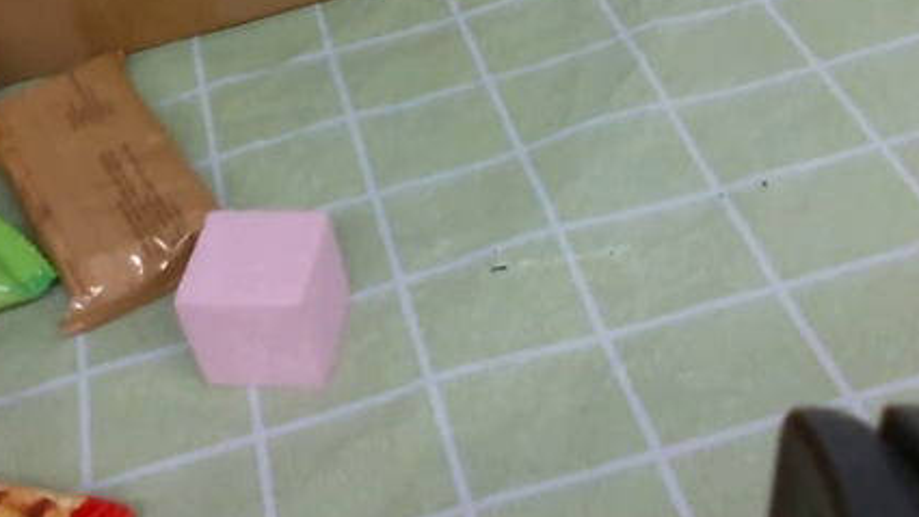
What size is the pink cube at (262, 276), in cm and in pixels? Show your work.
Physical size ≈ 4.9 cm
Edge pixels: (259, 385), (264, 212)
Apparent size = √((264 − 259)² + (385 − 212)²) = 173 px
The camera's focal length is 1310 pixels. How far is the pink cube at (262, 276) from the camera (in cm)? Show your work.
Depth = focal length × physical size / apparent size = 1310 × 4.9 / 173 = 37.1 cm
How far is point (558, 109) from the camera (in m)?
0.437
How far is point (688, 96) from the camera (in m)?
0.428
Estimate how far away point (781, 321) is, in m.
0.356
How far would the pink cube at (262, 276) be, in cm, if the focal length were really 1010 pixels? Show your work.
Depth = focal length × physical size / apparent size = 1010 × 4.9 / 173 = 28.6 cm
